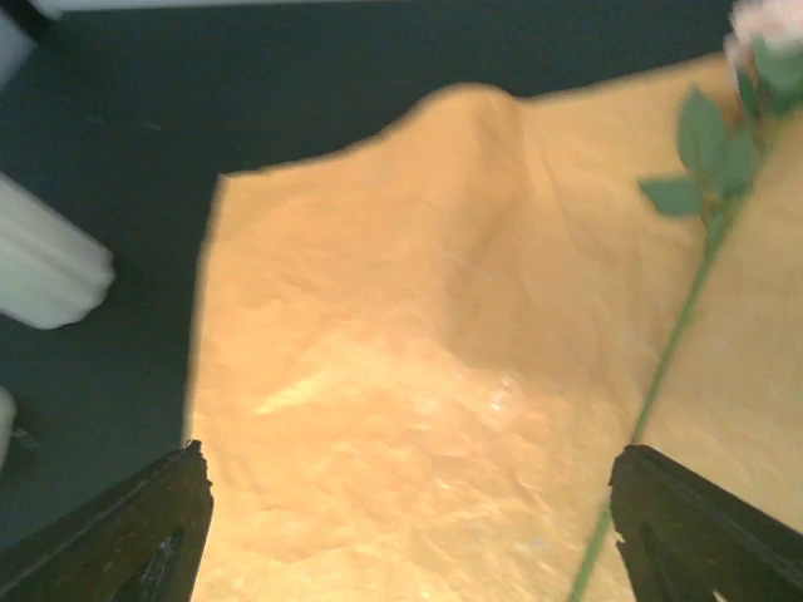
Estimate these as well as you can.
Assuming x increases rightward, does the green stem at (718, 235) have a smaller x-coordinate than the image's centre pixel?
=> no
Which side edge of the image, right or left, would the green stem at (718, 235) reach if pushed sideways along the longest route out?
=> left
